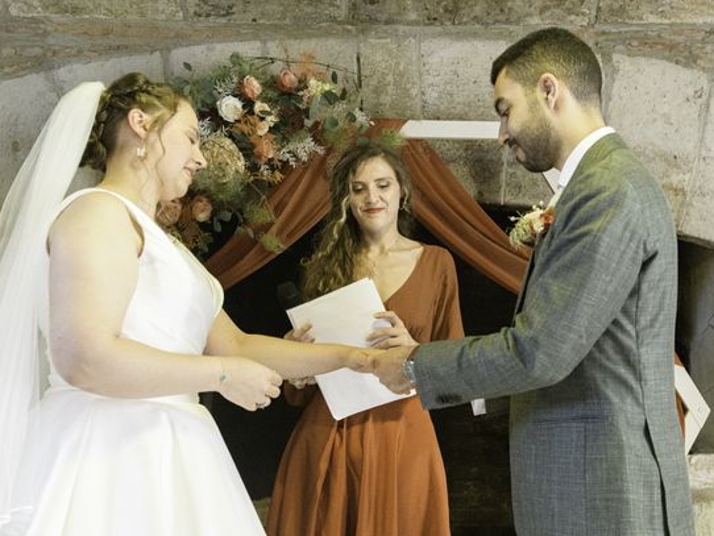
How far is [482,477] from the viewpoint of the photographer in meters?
5.04

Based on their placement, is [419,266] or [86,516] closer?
[86,516]

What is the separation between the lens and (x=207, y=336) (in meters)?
2.67

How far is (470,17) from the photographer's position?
154 inches

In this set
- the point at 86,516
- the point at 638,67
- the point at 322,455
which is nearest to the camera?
the point at 86,516

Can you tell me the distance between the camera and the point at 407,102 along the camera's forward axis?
3.93 m

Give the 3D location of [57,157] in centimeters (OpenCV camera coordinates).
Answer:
(-74, -27, 238)

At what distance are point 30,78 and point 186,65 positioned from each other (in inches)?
22.6

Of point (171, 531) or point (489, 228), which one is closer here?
point (171, 531)

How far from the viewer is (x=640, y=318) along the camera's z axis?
2233 millimetres

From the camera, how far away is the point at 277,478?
3.39 metres

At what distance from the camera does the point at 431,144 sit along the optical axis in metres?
3.92

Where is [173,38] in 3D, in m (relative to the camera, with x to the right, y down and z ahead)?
(-0.72, -0.90, 3.79)

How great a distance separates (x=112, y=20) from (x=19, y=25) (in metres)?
0.34

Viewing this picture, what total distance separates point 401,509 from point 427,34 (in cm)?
191

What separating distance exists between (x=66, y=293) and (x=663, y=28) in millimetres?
2801

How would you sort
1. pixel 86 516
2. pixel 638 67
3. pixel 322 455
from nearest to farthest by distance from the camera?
1. pixel 86 516
2. pixel 322 455
3. pixel 638 67

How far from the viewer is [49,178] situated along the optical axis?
7.75ft

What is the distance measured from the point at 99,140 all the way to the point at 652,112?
92.4 inches

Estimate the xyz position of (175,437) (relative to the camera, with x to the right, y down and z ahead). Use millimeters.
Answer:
(-424, 398, 2251)

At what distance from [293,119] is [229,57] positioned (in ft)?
1.28

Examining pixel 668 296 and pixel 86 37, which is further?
pixel 86 37

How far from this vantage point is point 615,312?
2189 mm
